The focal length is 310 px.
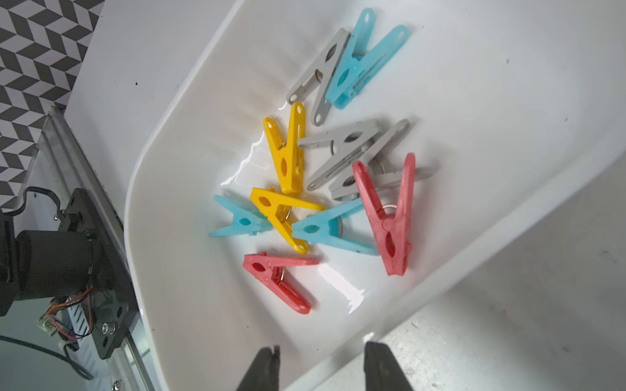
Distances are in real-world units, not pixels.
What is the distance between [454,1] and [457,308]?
13.9cm

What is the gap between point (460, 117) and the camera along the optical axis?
0.154m

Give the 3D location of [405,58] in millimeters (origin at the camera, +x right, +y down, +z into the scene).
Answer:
(50, -70, 171)

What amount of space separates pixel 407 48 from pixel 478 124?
5.4 centimetres

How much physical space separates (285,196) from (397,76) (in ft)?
0.299

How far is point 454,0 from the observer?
0.517 feet

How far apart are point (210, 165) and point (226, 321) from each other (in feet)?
0.309

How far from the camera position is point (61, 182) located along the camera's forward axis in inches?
16.01

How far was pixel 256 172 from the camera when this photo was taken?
0.215 m

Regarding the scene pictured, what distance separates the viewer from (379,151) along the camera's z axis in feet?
0.562

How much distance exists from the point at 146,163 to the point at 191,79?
0.054 meters

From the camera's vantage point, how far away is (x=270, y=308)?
0.659 feet

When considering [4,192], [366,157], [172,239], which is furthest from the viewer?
[4,192]

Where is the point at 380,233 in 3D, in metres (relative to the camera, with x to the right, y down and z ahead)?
(0.033, 0.017, 0.157)

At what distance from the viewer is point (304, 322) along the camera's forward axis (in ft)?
0.619

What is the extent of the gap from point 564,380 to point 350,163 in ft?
0.399

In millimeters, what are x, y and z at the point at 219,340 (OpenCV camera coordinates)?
(-54, 77, 181)

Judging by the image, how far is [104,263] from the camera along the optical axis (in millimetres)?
301

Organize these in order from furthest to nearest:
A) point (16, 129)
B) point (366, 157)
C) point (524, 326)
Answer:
point (16, 129)
point (366, 157)
point (524, 326)

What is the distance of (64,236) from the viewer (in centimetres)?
30.5

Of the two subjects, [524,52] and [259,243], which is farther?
[259,243]

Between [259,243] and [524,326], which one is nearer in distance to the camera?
[524,326]

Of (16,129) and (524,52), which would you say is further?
(16,129)
